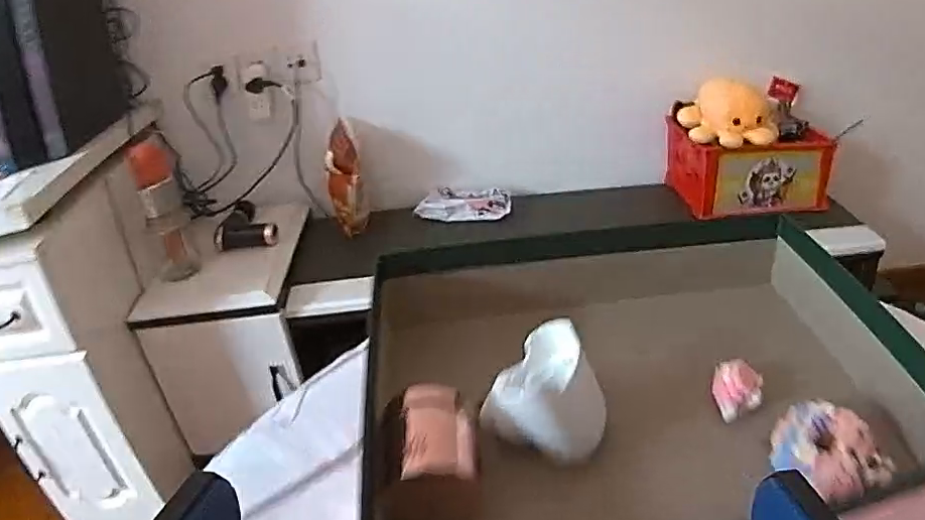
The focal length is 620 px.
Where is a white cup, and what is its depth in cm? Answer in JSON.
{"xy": [546, 400], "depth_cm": 27.2}
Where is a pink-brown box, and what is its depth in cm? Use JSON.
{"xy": [430, 456], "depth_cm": 25.3}
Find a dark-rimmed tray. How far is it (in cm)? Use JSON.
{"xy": [577, 247], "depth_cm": 39.3}
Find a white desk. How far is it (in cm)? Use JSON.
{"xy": [2, 319], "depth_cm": 76.5}
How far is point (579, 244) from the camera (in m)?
0.39
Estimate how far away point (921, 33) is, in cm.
123.3
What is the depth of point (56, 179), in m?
0.78
